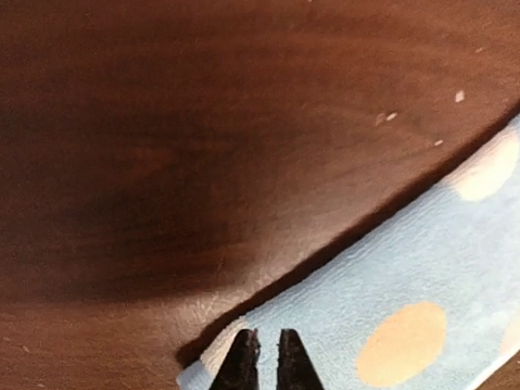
Q: Please estimate the fingertips' distance from the blue towel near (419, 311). Give it in cm. Just the number.
A: 8.0
